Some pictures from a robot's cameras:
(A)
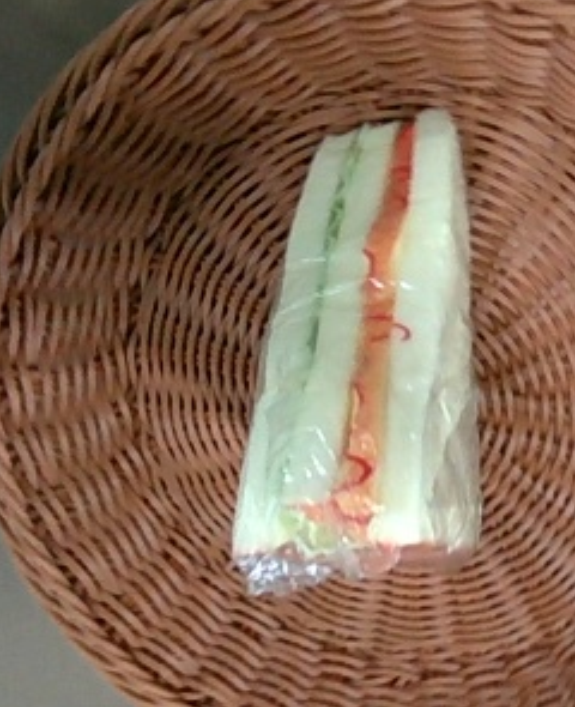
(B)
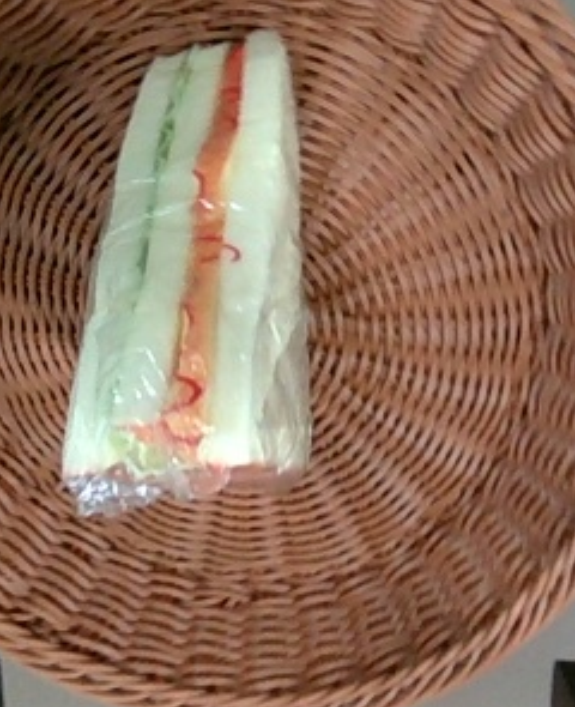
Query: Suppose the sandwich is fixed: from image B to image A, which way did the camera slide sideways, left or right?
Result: Left
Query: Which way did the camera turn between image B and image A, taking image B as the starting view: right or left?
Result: Left
